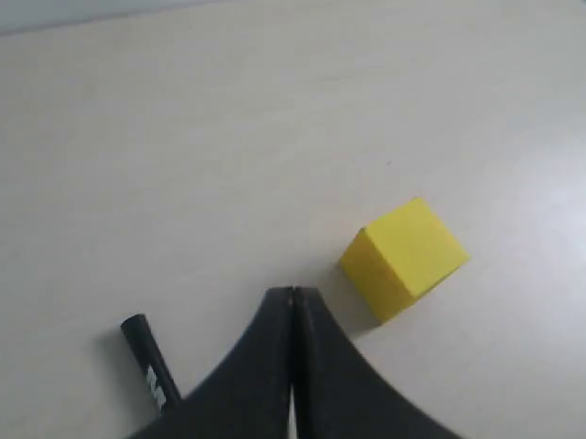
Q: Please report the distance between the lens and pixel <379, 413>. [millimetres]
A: That's 68mm.
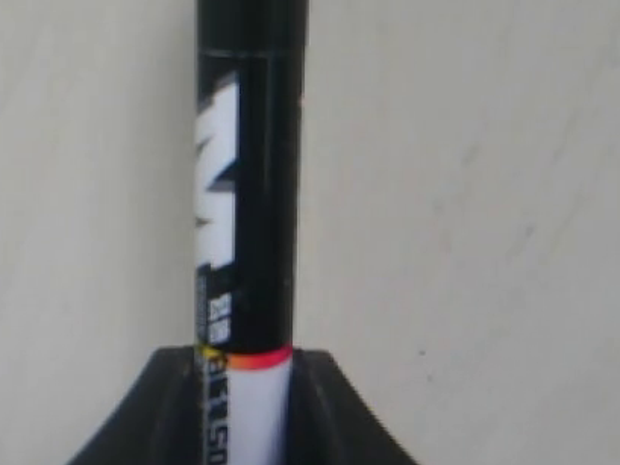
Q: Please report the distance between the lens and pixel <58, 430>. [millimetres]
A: That's 186mm.
